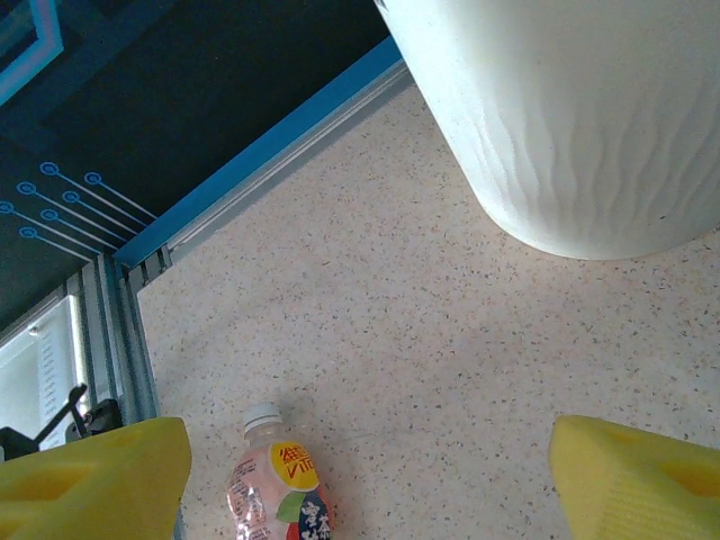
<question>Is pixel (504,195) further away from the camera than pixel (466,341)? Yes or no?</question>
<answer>No.</answer>
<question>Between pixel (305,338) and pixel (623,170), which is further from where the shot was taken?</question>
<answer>pixel (305,338)</answer>
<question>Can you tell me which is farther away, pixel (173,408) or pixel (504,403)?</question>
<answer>pixel (173,408)</answer>
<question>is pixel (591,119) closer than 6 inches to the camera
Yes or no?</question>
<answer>No.</answer>
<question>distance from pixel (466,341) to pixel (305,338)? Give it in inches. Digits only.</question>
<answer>6</answer>
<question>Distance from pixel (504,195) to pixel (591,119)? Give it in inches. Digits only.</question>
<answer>4</answer>
